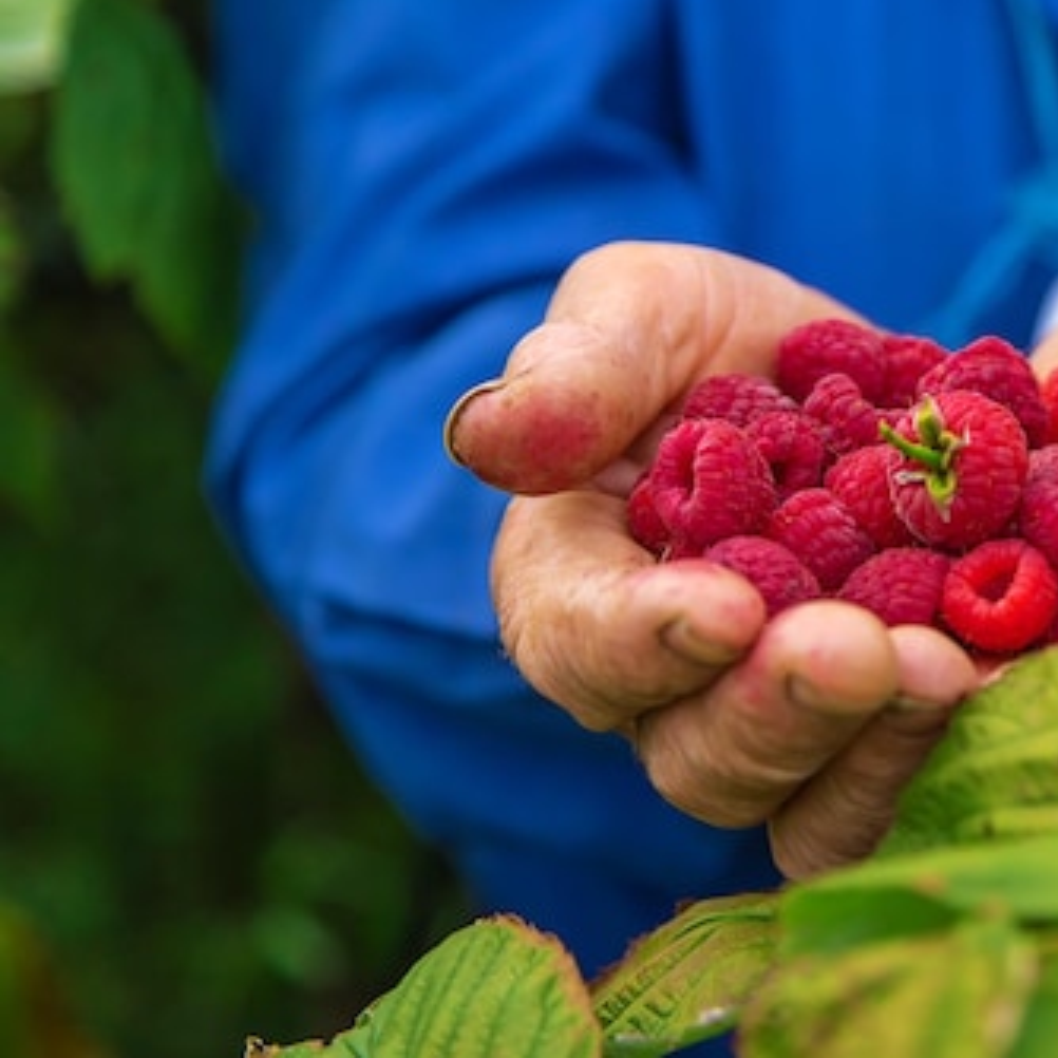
Edge to edge, the raspberry seen at (x=958, y=470) spans 2.2cm.
Measured from the camera, the closer of the green leaf seen at (x=1043, y=882) and the pile of raspberry seen at (x=996, y=486) is the green leaf.
Along the camera's viewing axis, the raspberry seen at (x=958, y=470) is 61.4cm out.
